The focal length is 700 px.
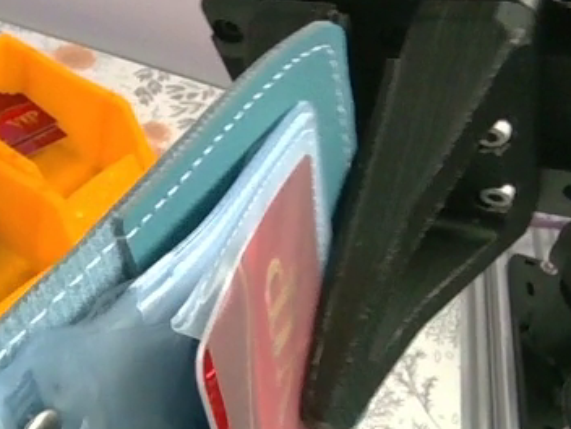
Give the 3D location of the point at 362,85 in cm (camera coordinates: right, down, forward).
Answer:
(1.6, -2.8, 15.3)

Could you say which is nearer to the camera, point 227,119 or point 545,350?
point 227,119

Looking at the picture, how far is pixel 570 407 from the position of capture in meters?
0.553

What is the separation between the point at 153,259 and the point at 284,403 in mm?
42

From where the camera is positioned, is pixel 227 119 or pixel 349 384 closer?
pixel 227 119

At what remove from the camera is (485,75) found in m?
0.126

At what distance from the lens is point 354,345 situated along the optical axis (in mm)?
125

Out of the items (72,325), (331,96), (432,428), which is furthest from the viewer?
(432,428)

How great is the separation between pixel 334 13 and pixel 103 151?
1.640 feet

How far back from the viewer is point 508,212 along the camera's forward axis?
15.7 centimetres

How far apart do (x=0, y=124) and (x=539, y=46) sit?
0.542 metres

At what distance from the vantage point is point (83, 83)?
586mm

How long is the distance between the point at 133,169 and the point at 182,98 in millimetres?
176

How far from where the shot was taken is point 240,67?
0.166 m

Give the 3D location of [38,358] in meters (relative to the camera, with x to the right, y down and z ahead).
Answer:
(-0.027, 0.016, 0.074)

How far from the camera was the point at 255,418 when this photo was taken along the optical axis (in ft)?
0.337

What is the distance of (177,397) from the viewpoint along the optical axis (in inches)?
3.56
